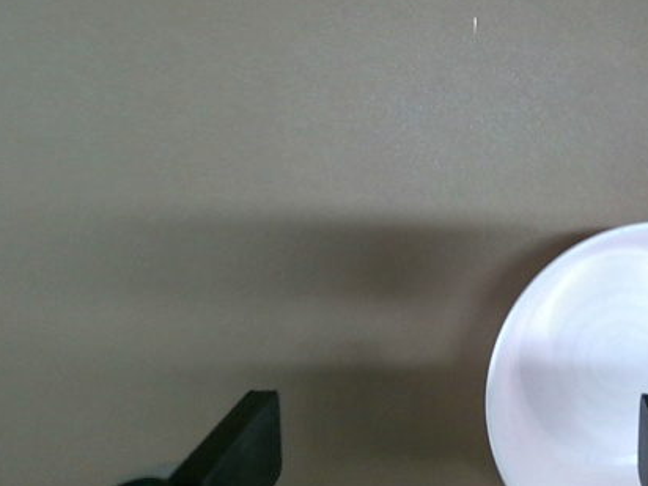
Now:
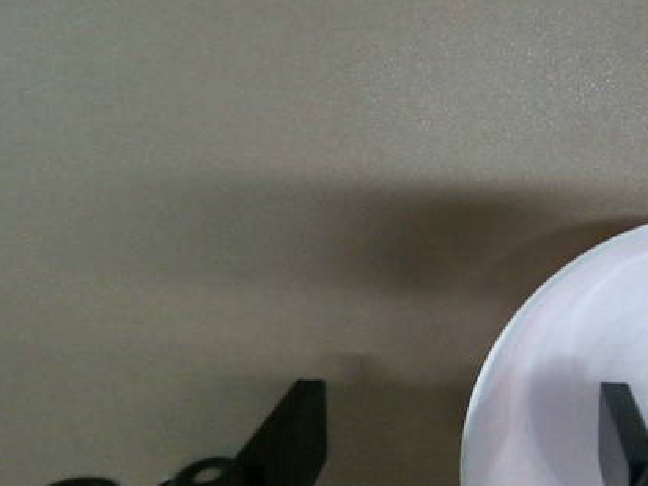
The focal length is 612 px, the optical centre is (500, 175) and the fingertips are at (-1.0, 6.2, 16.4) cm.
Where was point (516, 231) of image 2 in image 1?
[504, 243]
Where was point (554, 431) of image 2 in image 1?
[537, 390]
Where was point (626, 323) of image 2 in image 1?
[588, 306]
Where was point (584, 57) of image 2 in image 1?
[552, 113]
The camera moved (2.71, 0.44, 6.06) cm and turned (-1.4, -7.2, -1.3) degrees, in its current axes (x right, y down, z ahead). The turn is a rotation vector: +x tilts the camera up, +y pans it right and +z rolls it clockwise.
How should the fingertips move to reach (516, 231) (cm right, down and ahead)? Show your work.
Match in image 1: (504, 243)
Lens distortion: small
Without the rotation = (504, 243) rotated by (1.4, 7.2, 1.3) degrees = (580, 229)
Disparity in x = 580 - 516 = 64 px
Pixels from centre = 580 - 500 = 80 px
Depth = (focal length * move right - pixels from centre * move ahead) / disparity = (612 * 2.71 - 80 * 6.06) / 64 = (1658.52 - 484.8) / 64 = 1173.72 / 64 = 18.3 cm
Right of the camera = (x - centre x) * depth / focal length = (516 - 500) * 18.3 / 612 = 0.5 cm
Down from the camera = (y - centre y) * depth / focal length = (231 - 175) * 18.3 / 612 = 1.7 cm
From the fingertips = (right, down, depth) - fingertips = (0.5, 1.7, 18.3) - (-1.0, 6.2, 16.4) = (1.5, -4.5, 1.9) cm
Would the fingertips close on that exact spot? no
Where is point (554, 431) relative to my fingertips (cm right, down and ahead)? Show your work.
Match in image 1: (537, 390)
Lens distortion: small
Without the rotation = (537, 390) rotated by (1.4, 7.2, 1.3) degrees = (610, 378)
Disparity in x = 610 - 554 = 56 px
Pixels from centre = 610 - 500 = 110 px
Depth = (focal length * move right - pixels from centre * move ahead) / disparity = (612 * 2.71 - 110 * 6.06) / 56 = (1658.52 - 666.6) / 56 = 991.92 / 56 = 17.7 cm
Right of the camera = (x - centre x) * depth / focal length = (554 - 500) * 17.7 / 612 = 1.6 cm
Down from the camera = (y - centre y) * depth / focal length = (431 - 175) * 17.7 / 612 = 7.4 cm
From the fingertips = (right, down, depth) - fingertips = (1.6, 7.4, 17.7) - (-1.0, 6.2, 16.4) = (2.6, 1.2, 1.3) cm
Would the fingertips close on that exact spot? maybe
